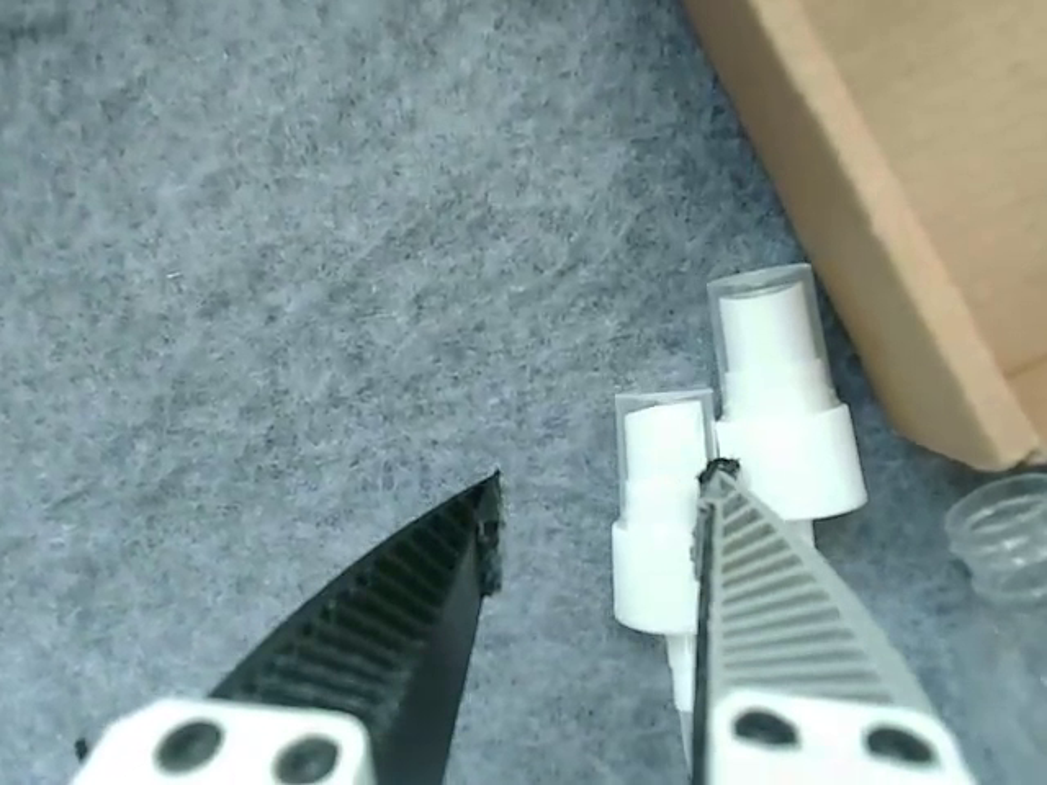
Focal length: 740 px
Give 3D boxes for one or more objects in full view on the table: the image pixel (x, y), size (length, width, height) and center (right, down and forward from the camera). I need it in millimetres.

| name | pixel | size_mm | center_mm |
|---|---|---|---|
| white spray nozzle | [769, 344] | [24, 17, 16] | [42, -9, 129] |

